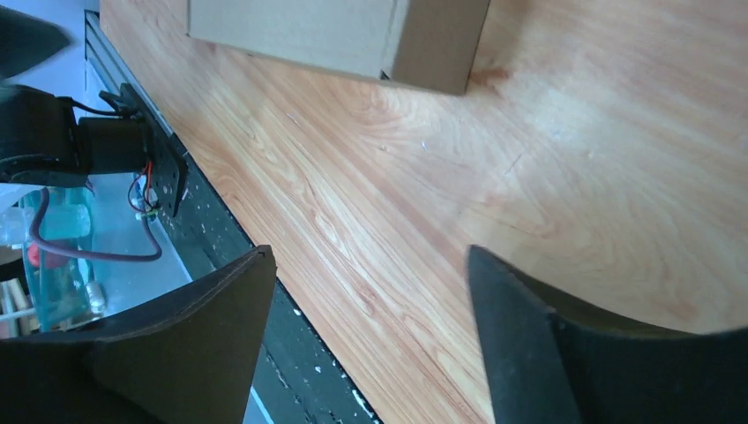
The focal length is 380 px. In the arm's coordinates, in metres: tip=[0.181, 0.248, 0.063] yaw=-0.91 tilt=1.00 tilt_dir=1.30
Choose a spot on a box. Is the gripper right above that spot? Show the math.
Box: at (400, 41)
Where the gripper would land: (437, 233)
Gap right in the image ≈ 0.020 m (measured parallel to the ground, though from here the point appears left of the landing spot)
Gap up in the image ≈ 0.077 m
Image right, in the arm's axes = (cos(yaw), sin(yaw)) = (cos(-0.91), sin(-0.91)) = (0.614, -0.790)
Image up, in the arm's axes = (-sin(yaw), cos(yaw)) = (0.790, 0.614)
Move = gap right × image right + gap up × image up = 0.020 × (0.614, -0.790) + 0.077 × (0.790, 0.614) = (0.073, 0.031) m
Goal = tip + move = (0.181, 0.248) + (0.073, 0.031) = (0.254, 0.279) m
Length of the move = √(0.073² + 0.031²) = 0.079 m
Lined up (within 0.02 m)? 0.079 ≥ 0.02, so no
